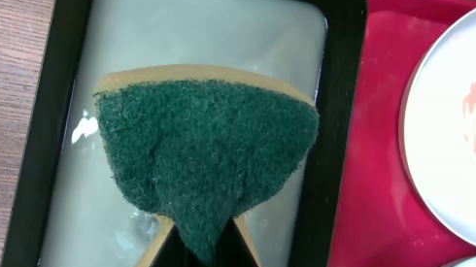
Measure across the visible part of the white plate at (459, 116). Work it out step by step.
True size ≈ 15.9 cm
Opposite edges: (458, 20), (458, 235)
Apparent size = 235 - 20 = 215 px
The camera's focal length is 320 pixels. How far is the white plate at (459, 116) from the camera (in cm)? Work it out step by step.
Distance = focal length · true size / apparent size = 320 · 15.9 / 215 = 23.7 cm
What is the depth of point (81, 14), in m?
0.211
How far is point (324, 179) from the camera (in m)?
0.208
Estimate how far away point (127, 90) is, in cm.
6.9
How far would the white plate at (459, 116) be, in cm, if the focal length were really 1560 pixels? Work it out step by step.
Distance = focal length · true size / apparent size = 1560 · 15.9 / 215 = 115.4 cm
